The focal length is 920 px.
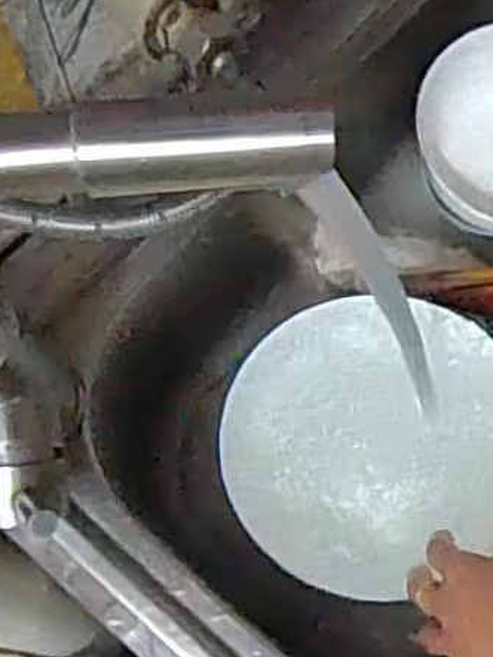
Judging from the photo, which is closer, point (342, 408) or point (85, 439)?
point (85, 439)

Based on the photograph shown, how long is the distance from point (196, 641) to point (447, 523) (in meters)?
0.172

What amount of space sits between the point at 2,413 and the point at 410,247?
0.335 meters

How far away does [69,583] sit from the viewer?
0.460m

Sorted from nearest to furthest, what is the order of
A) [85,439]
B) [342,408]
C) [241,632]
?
1. [241,632]
2. [85,439]
3. [342,408]

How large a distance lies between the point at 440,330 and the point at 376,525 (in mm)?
132

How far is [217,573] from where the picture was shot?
0.619 meters

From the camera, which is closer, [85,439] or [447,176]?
[85,439]

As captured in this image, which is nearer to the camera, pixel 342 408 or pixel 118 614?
pixel 118 614

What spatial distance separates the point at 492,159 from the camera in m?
0.599

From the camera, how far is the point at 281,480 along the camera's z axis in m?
0.548

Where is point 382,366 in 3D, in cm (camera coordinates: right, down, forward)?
(8.6, 2.4, 57.3)

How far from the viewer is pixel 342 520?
1.766 feet

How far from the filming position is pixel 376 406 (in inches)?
22.24

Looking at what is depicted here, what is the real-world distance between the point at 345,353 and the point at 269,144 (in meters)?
0.326

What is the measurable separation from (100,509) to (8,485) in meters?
0.078

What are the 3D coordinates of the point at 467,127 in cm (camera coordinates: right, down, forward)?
(14.4, -13.0, 59.4)

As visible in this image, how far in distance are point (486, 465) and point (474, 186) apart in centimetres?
18.9

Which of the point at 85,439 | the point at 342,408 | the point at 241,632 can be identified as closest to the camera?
the point at 241,632

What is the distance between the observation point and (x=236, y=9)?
0.541m

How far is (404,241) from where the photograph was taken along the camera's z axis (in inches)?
25.61

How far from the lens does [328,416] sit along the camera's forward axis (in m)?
0.563

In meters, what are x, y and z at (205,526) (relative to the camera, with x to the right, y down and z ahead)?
(-0.026, 0.133, 0.621)
